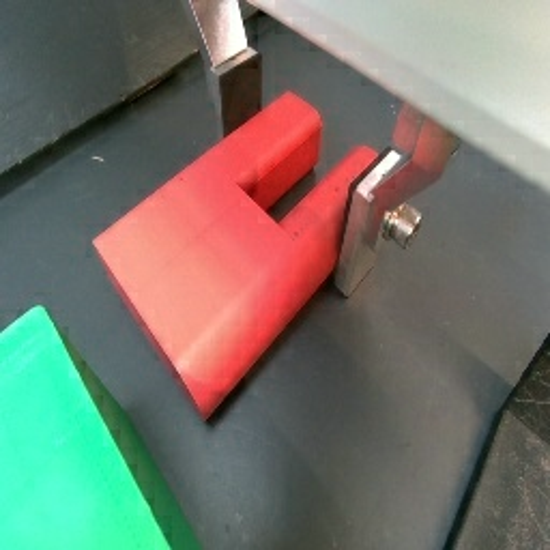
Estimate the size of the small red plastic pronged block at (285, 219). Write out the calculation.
Physical span ≈ 10.8 cm
Endpoints: (146, 330), (372, 152)
Span in the image = √((372 − 146)² + (330 − 152)²) = 288 px
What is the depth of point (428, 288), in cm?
13.4
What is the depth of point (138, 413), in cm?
11.4
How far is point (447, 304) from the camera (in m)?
0.131
